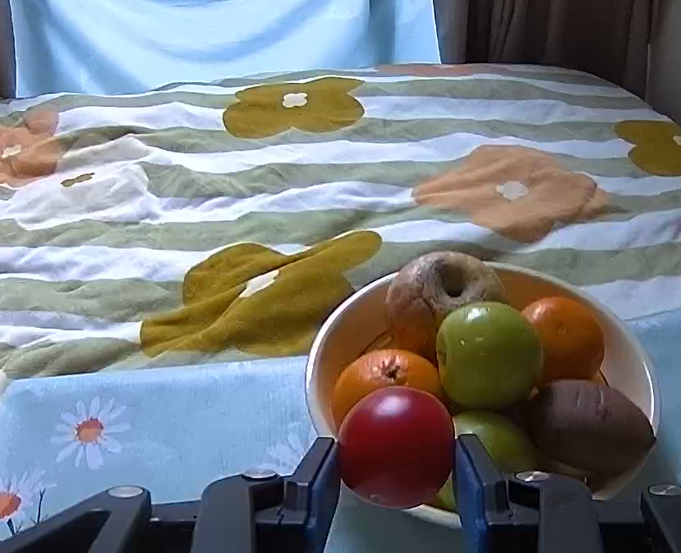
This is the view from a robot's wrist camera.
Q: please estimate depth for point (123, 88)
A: 152.3 cm
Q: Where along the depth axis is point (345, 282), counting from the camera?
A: 71.2 cm
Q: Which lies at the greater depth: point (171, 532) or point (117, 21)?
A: Point (117, 21)
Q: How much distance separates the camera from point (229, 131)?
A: 108.2 cm
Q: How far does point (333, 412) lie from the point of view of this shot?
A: 31.1 cm
